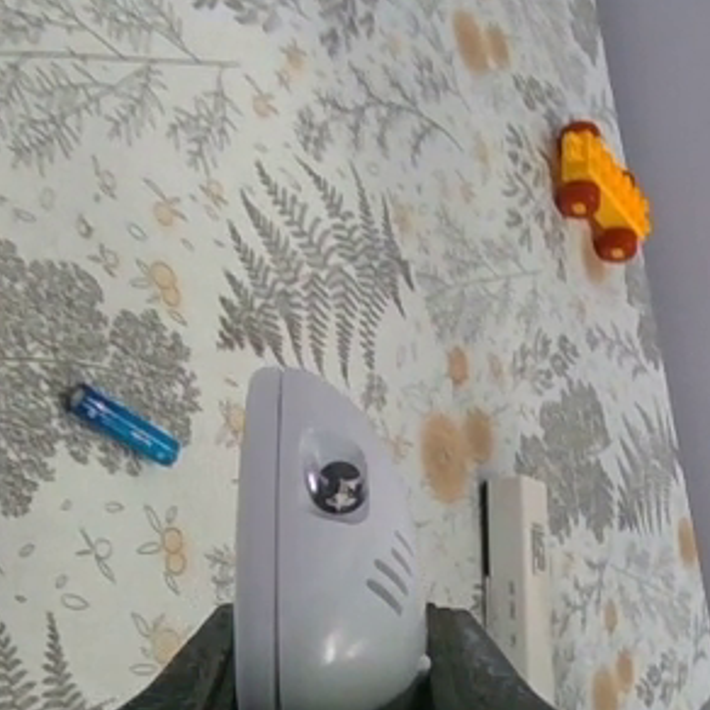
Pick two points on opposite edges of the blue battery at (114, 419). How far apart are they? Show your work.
Real span ~ 4.4 cm
Opposite edges: (68, 392), (177, 457)
Apparent span = sqrt((177 - 68)**2 + (457 - 392)**2) = 127 px
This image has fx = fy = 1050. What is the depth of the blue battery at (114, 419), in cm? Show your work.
Distance from the camera = focal length * real span / apparent span = 1050 * 4.4 / 127 = 36.4 cm
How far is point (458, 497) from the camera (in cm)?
53.5
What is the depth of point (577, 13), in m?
0.775
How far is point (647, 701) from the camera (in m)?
0.714
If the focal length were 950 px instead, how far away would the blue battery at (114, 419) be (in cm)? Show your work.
Distance from the camera = focal length * real span / apparent span = 950 * 4.4 / 127 = 32.9 cm
